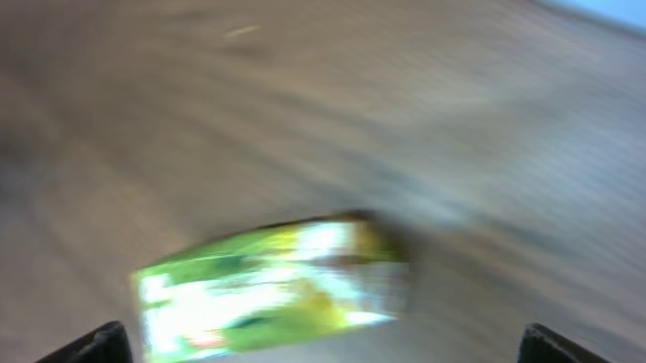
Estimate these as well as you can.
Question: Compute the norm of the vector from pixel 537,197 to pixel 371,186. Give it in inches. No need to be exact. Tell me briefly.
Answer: The distance from pixel 537,197 to pixel 371,186 is 3 inches.

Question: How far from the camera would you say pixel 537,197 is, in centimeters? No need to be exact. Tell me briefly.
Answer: The z-distance from the camera to pixel 537,197 is 20 centimeters.

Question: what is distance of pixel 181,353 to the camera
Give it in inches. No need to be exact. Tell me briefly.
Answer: In camera coordinates, pixel 181,353 has a depth of 8 inches.

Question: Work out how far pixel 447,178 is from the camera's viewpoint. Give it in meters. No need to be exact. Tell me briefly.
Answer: Measured from the camera, pixel 447,178 is 0.21 meters away.

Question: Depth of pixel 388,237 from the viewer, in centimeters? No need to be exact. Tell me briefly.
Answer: Measured from the camera, pixel 388,237 is 22 centimeters away.

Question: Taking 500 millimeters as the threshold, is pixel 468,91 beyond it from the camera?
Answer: nope

